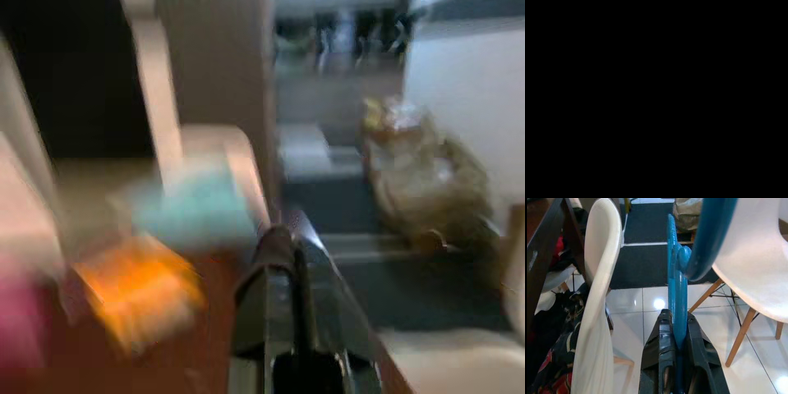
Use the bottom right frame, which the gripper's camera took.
<question>Camera-wise, pixel (627,372) or pixel (560,256), which is closer?</question>
<answer>pixel (560,256)</answer>
<question>Is the gap between the camera and pixel (680,292) smaller than 5 centimetres? Yes or no?</question>
<answer>no</answer>
<question>Can you tell how far pixel (730,305) is from the camera? (in cm)</question>
<answer>~106.3 centimetres</answer>
<question>Would you say pixel (629,376) or pixel (760,281) is farther from the camera?</question>
<answer>pixel (629,376)</answer>
<question>Tell me how far into the scene pixel (732,336) sits, measured from the camera. (in cm)</question>
<answer>~92.5 centimetres</answer>
